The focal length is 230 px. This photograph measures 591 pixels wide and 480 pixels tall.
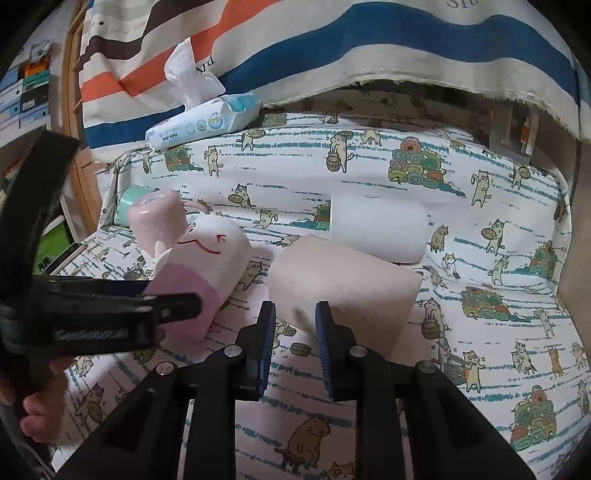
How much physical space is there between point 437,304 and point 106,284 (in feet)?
1.012

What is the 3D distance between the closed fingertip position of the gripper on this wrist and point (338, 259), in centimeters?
5.3

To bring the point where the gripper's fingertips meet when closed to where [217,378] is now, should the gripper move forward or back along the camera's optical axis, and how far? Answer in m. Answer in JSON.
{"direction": "back", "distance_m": 0.067}

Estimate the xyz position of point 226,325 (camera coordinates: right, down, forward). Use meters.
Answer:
(-0.066, 0.072, 0.201)

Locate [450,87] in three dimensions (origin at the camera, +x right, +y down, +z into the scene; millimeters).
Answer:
(211, -219, 193)

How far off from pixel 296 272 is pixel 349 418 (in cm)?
11.2

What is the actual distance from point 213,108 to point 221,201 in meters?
0.157

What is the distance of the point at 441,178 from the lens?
235 millimetres

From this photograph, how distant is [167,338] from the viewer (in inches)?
7.19

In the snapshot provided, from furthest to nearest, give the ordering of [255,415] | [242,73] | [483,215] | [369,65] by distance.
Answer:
[242,73]
[483,215]
[369,65]
[255,415]

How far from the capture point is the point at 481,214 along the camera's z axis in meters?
0.237

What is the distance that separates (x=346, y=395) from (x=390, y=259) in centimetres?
20.1

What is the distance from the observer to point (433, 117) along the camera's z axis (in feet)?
1.014

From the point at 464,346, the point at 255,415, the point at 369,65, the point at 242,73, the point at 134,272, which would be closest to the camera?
the point at 255,415

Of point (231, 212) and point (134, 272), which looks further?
point (231, 212)

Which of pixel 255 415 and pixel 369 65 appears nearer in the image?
pixel 255 415

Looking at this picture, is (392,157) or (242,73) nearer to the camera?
(392,157)

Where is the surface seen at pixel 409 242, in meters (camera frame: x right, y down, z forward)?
(0.123, -0.007, 0.223)

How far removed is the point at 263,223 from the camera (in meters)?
0.372

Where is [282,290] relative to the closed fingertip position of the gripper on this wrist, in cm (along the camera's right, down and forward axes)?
(-1.1, -0.7, 3.2)

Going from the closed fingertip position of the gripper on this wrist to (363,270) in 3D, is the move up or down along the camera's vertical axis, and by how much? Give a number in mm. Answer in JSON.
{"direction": "up", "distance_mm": 22}

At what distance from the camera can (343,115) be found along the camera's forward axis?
33.1 cm

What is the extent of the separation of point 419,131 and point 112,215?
0.709 m

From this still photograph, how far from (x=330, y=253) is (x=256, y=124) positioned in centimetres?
32.8

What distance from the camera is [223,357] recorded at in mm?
73

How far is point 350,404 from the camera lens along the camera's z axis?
130mm

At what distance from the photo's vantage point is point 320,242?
183mm
